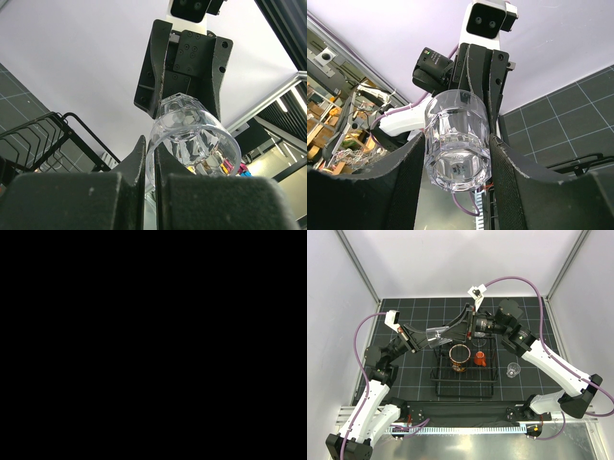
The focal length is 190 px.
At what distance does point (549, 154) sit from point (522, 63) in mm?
335

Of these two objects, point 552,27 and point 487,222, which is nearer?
point 487,222

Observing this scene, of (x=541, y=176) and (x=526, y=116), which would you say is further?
(x=526, y=116)

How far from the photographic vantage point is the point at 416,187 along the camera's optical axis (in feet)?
0.384

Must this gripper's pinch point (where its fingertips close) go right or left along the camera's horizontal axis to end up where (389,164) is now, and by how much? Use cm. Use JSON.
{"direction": "left", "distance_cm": 3.0}

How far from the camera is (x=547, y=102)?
2.260 ft

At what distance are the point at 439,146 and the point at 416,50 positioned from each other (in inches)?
24.12

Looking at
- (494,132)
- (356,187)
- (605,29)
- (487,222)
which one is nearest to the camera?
(356,187)

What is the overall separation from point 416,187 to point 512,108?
2.497 ft

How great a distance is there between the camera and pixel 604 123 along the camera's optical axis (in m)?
0.523

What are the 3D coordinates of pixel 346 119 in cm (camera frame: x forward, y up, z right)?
(71.3, -1.8, -44.1)

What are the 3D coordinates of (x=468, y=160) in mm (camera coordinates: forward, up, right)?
(134, -33, 5)

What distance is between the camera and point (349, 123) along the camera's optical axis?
0.691 metres

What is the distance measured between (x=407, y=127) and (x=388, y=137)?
8.3 centimetres

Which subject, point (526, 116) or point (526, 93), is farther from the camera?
point (526, 93)

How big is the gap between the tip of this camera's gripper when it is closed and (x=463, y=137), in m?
0.015

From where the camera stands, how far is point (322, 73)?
626mm

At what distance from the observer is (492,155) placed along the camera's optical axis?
137 millimetres

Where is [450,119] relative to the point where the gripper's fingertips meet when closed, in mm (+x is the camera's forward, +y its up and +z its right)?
(-3, 15, -6)

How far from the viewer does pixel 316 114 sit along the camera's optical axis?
11.963ft

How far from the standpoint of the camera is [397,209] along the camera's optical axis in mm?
83

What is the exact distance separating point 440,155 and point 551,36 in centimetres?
64.7

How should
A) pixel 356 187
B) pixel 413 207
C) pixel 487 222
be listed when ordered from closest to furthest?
pixel 356 187 → pixel 413 207 → pixel 487 222

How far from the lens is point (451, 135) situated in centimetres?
13.5

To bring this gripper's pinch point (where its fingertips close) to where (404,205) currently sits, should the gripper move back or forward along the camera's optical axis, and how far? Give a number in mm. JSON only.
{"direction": "back", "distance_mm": 56}

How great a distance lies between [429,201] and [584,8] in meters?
0.845

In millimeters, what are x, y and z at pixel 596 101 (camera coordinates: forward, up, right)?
(576, 40, 418)
